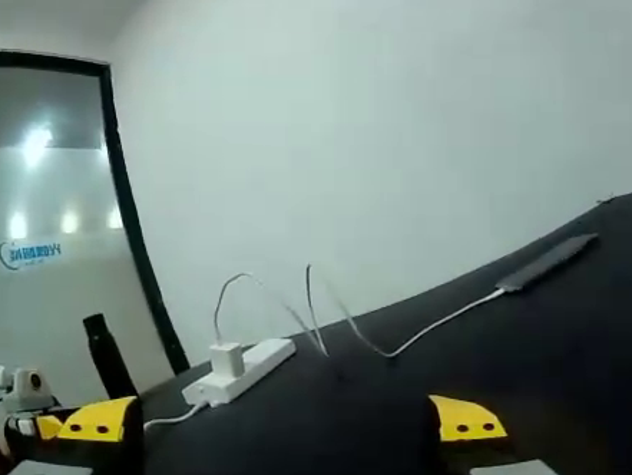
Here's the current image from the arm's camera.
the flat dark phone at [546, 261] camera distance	324mm
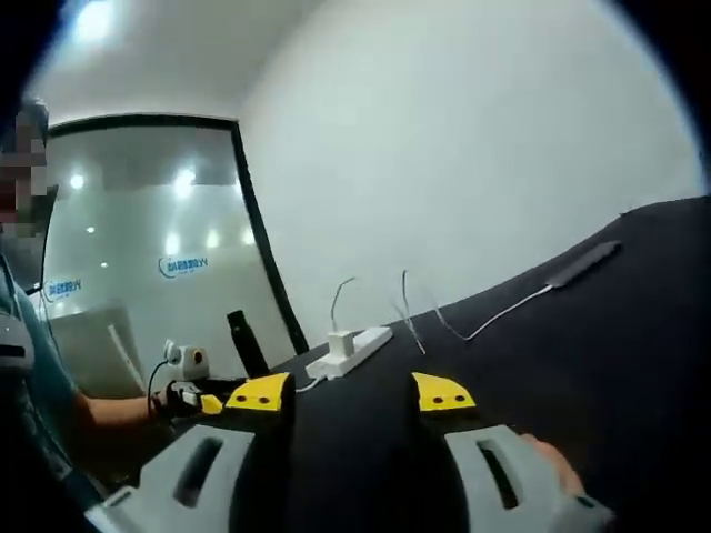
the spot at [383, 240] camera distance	751mm
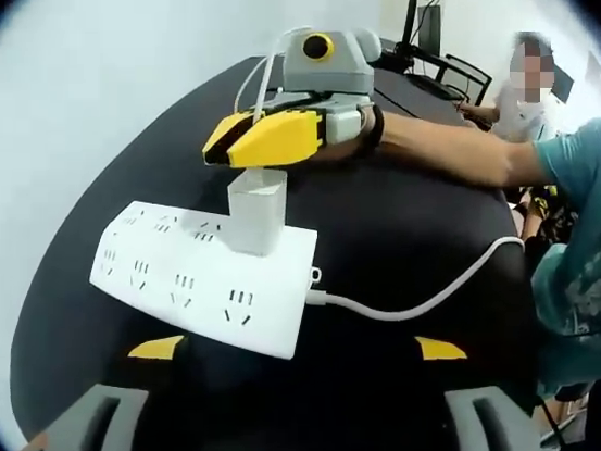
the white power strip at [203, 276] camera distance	149mm
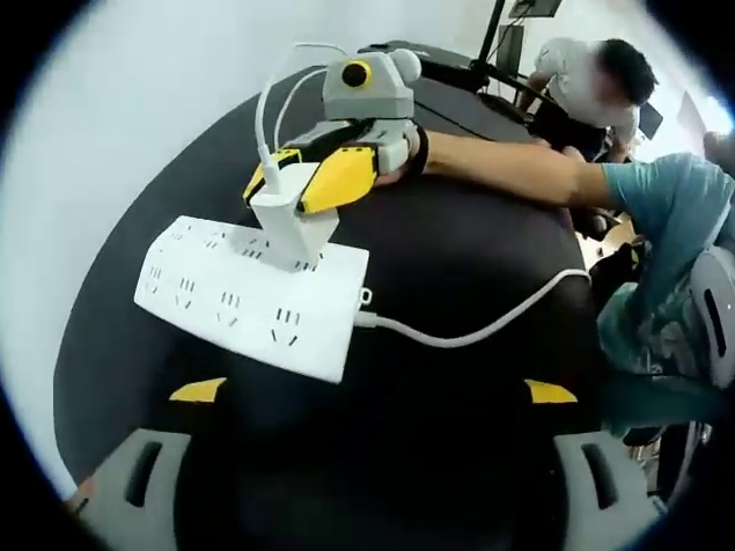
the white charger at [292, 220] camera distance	117mm
